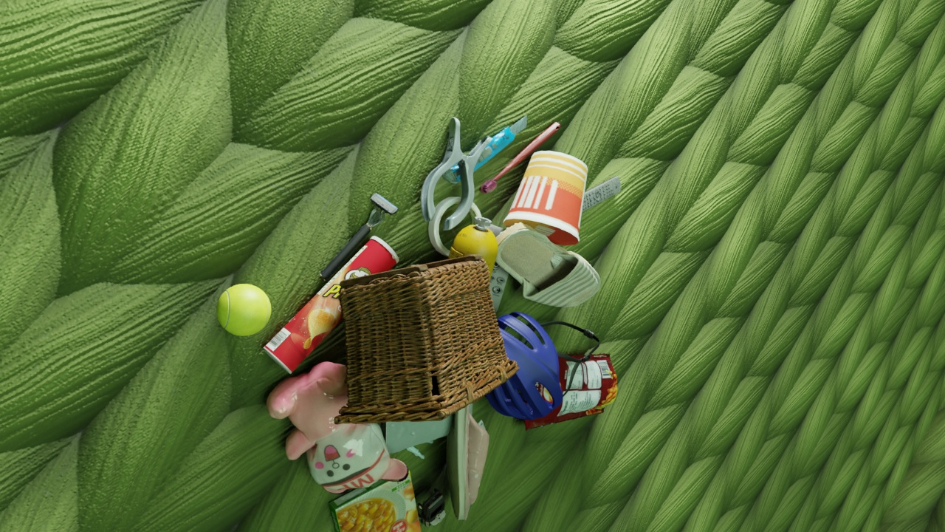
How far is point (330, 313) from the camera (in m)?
0.905
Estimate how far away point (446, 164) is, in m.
0.990
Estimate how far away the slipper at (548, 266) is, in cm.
112.6
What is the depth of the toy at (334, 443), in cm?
95.0
